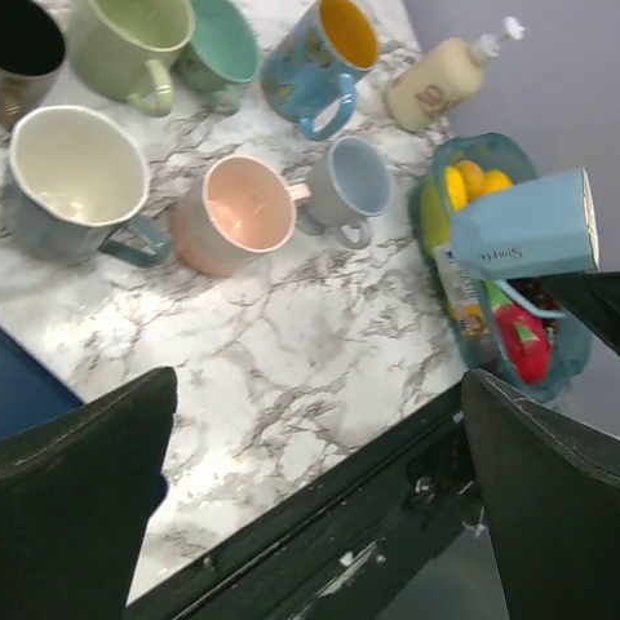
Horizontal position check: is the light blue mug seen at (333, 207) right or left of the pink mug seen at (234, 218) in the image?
right
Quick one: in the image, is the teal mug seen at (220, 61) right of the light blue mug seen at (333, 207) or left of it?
left
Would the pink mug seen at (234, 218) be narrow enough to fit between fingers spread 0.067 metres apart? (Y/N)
N
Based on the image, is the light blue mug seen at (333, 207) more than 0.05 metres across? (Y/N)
Y
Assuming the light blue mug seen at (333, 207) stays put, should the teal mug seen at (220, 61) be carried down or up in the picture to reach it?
down
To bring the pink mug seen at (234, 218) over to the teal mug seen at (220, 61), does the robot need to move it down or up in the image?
up
